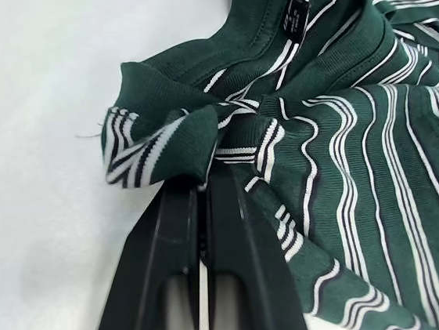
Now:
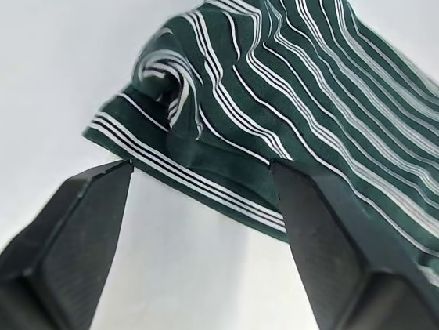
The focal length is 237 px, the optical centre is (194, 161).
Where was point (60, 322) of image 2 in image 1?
on the gripper
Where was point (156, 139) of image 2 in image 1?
moved
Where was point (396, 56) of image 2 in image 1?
out of view
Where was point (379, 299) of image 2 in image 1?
on the gripper
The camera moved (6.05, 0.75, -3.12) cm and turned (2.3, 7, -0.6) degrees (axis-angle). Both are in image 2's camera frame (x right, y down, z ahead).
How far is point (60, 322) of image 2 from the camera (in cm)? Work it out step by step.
In image 1: it moves with the camera, so can't triangulate
Depth by eye ≈ 5.9 cm
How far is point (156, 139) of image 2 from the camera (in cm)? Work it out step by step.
In image 1: it moved, so can't triangulate
Depth by eye ≈ 12.3 cm
